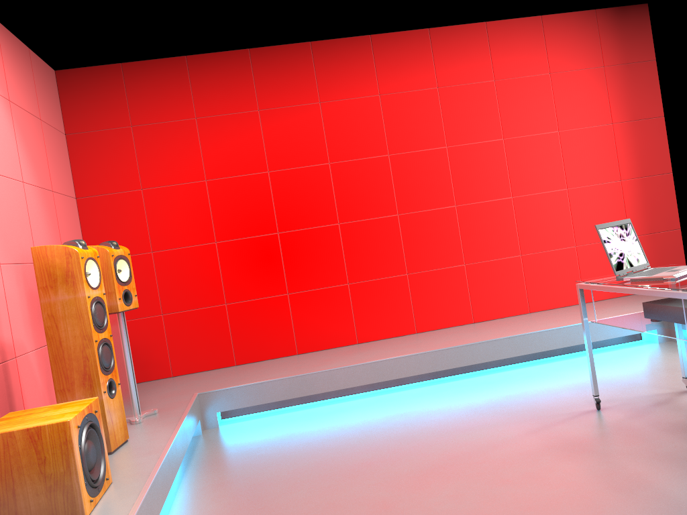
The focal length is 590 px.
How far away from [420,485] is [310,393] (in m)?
1.59

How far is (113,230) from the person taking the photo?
464 centimetres

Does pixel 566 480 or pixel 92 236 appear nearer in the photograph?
pixel 566 480

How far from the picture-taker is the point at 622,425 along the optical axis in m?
2.87

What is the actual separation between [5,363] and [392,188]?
3.05 meters

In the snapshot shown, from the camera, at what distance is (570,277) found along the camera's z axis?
16.8 feet

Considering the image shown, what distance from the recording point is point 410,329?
4941 millimetres

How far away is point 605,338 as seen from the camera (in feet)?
14.1

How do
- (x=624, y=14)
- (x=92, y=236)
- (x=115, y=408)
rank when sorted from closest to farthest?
(x=115, y=408) < (x=92, y=236) < (x=624, y=14)

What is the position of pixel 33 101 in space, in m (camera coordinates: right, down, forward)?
(-2.09, -1.05, 4.01)

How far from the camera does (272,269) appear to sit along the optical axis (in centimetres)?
480

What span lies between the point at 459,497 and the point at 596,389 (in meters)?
1.19

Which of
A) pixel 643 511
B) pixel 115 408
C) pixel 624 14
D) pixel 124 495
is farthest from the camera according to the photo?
pixel 624 14

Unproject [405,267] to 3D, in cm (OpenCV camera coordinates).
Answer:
(51, 9, 493)

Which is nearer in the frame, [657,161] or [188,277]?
[188,277]

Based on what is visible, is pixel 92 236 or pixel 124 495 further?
pixel 92 236

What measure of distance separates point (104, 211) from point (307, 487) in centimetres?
292

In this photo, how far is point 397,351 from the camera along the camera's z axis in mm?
4296

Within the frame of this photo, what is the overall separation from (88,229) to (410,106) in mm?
2755

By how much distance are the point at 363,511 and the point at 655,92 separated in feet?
15.1

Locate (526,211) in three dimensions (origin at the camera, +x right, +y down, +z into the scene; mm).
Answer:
(1562, -391, 5066)

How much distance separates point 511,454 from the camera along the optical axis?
2725 millimetres

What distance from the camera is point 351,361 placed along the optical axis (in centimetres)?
422
